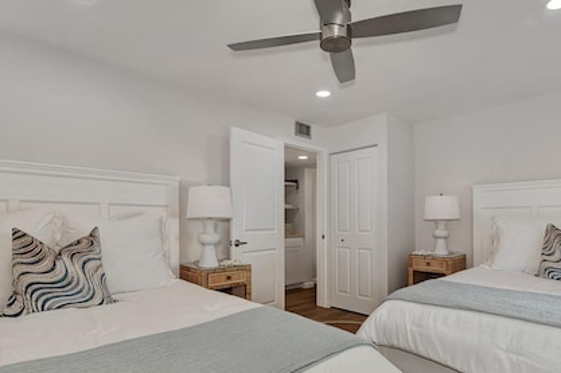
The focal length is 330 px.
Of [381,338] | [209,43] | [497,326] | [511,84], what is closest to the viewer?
[497,326]

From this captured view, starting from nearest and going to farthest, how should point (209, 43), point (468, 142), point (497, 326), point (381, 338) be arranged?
point (497, 326)
point (381, 338)
point (209, 43)
point (468, 142)

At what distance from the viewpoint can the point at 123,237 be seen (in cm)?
218

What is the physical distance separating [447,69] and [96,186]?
115 inches

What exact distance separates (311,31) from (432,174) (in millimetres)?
2649

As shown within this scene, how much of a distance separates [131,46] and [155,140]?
78 centimetres

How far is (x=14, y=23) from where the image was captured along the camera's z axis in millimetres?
2404

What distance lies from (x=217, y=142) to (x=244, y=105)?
1.77ft

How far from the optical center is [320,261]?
14.6 ft

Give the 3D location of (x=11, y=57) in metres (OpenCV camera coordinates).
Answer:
(-1.78, -0.84, 2.50)

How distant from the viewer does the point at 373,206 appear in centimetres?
393

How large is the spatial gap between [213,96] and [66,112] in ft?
4.14

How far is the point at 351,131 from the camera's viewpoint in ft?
13.9

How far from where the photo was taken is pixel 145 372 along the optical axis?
934 mm

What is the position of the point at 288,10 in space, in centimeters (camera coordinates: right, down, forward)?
(6, -101, 208)

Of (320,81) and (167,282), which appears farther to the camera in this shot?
(320,81)

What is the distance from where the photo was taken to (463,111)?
3759 millimetres

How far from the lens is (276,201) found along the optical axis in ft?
12.1

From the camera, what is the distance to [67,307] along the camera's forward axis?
167cm

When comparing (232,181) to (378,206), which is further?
(378,206)

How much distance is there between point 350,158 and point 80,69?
2.88 m

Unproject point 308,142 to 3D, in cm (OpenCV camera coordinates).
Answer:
(39, -54, 436)

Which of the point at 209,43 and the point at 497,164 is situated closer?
the point at 209,43
